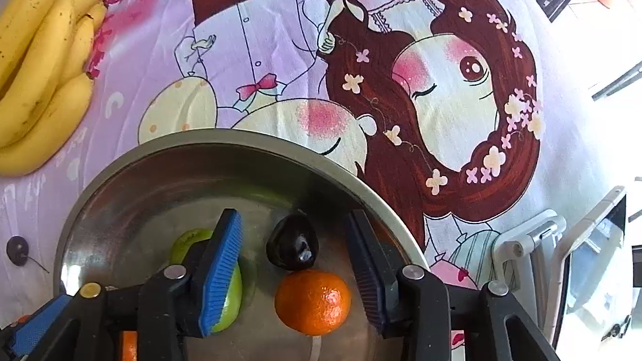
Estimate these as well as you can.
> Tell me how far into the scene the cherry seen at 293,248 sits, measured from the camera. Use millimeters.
135mm.
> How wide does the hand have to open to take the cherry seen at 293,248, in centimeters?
2.5cm, roughly.
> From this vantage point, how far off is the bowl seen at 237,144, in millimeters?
145mm from the camera.
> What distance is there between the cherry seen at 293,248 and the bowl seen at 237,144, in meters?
Looks like 0.058m.
